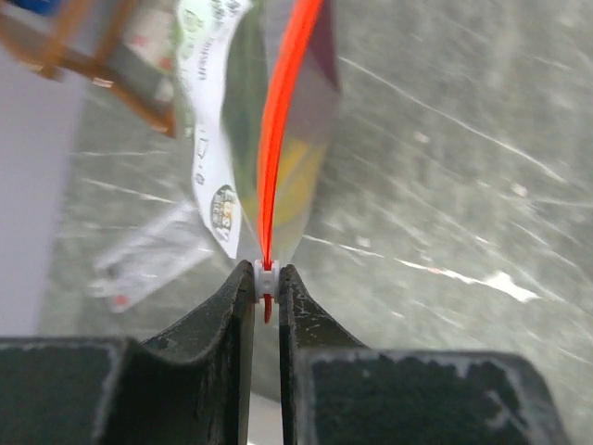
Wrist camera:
The camera is separated from the surface at (497, 96) by fourteen inches.
Measured from the camera, the surface at (312, 283) is sixteen inches away.
Seen from the camera, the surface at (575, 294) lies at a depth of thirteen inches.
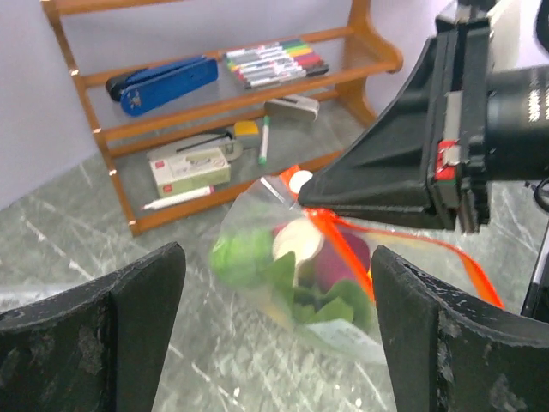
The camera is separated from the surface at (389, 327) by five inches.
Measured from the camera, the surface at (153, 262) is five inches away.
Seen from the camera, the surface at (140, 152) lies at a depth of twenty-six inches.
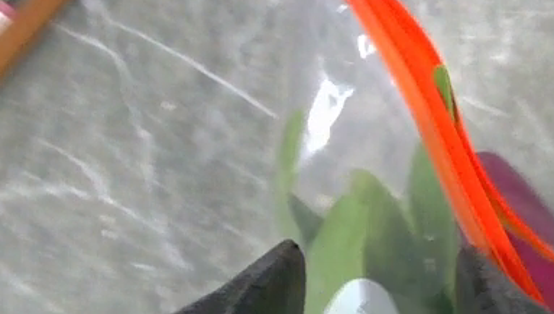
The camera is separated from the surface at (58, 204) by eighteen inches.
Measured from the camera, the surface at (467, 172) is six inches away.
Seen from the camera, the surface at (288, 93) lies at a depth of seventeen inches.
